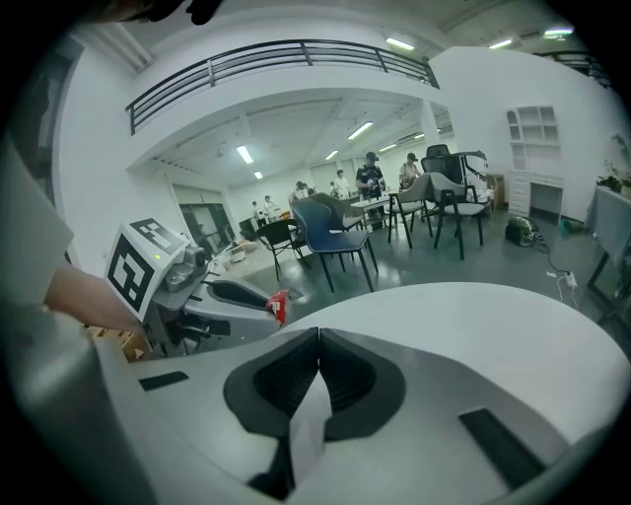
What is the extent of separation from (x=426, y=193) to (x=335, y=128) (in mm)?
3904

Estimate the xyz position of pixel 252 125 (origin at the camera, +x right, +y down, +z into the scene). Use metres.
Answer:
(-1.404, -2.773, 2.473)

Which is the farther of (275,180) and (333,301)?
(275,180)

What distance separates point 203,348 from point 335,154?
694.0 cm

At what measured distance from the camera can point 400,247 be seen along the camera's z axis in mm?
1817

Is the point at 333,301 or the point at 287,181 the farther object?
the point at 287,181

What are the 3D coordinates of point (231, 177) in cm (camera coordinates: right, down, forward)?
(-328.0, -290.8, 479.9)

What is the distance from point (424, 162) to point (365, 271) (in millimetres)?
2074

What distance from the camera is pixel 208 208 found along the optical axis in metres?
4.341

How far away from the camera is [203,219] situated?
3944mm

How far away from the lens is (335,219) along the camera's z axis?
5.127 feet

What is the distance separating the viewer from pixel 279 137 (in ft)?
11.083

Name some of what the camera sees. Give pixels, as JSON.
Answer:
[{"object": "wrapper", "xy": [278, 303]}]

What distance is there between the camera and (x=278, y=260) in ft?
8.947

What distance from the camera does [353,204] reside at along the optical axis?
9.248 ft

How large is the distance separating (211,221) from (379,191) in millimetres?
5126

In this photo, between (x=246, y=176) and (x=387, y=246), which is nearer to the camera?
(x=387, y=246)

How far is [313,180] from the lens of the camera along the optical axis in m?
5.423
